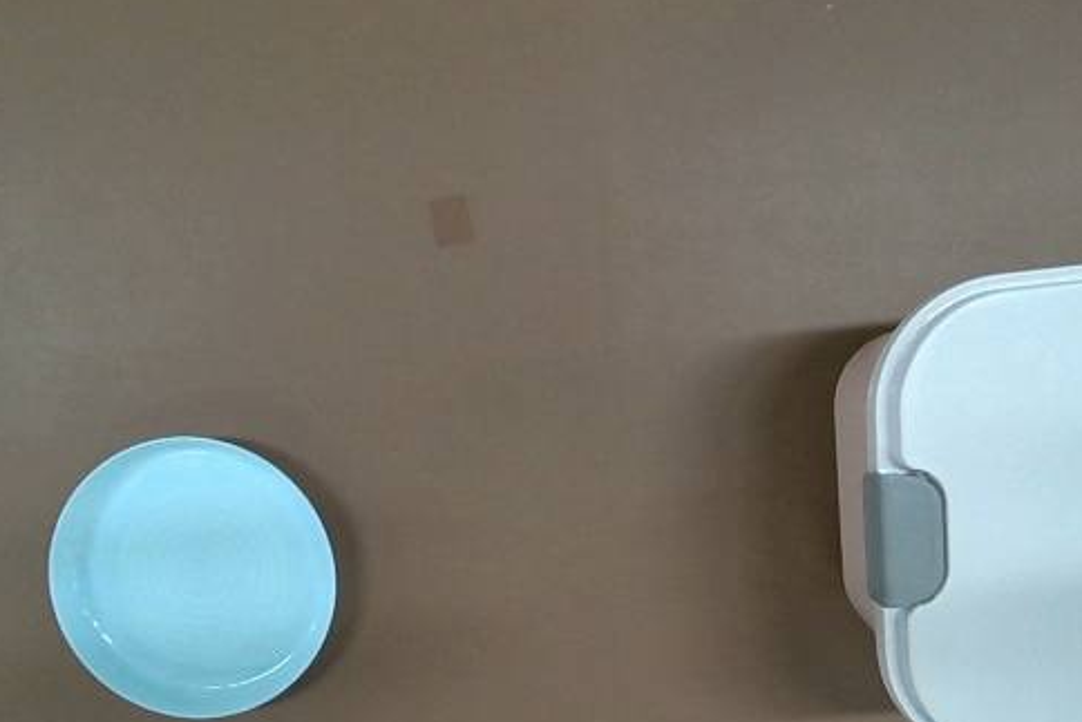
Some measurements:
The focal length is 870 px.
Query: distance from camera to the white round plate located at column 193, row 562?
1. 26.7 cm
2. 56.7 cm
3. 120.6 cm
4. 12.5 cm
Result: 2
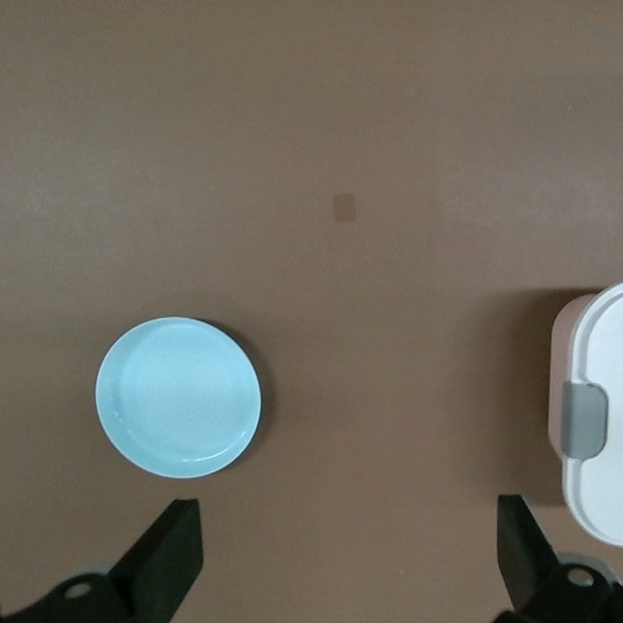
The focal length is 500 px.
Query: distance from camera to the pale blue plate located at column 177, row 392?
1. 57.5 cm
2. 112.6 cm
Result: 1
